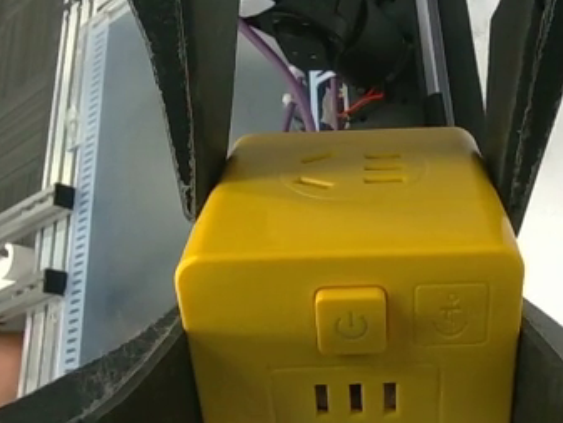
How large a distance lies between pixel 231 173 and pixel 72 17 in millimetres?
943

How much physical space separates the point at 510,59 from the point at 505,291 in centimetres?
4.8

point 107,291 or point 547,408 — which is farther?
point 107,291

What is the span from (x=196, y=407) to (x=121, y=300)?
2.000 ft

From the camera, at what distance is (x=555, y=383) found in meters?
0.092

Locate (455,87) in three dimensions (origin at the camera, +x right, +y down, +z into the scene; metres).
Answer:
(0.135, -0.096, 0.495)

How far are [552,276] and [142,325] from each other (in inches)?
16.59

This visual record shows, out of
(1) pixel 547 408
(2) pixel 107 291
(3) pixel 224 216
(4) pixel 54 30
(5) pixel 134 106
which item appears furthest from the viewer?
(4) pixel 54 30

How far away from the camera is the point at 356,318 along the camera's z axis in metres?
0.107

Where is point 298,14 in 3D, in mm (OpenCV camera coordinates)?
(12, -126, 420)

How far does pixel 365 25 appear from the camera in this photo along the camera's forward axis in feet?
1.577

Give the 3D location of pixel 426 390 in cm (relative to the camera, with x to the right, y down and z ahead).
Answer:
(2.6, 3.2, 11.4)

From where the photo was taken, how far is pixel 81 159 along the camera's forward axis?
85.5cm

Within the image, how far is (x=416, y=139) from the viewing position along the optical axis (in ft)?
0.481

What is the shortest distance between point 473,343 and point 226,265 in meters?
0.044

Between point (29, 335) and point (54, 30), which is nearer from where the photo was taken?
point (29, 335)

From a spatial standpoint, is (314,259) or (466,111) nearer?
(314,259)

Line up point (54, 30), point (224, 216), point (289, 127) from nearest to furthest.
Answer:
point (224, 216) < point (289, 127) < point (54, 30)

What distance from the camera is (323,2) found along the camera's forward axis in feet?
1.403

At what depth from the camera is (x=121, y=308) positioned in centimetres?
70.9

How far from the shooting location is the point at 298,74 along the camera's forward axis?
2.011 ft

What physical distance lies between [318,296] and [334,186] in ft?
0.093

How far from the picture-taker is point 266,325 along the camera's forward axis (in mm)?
112
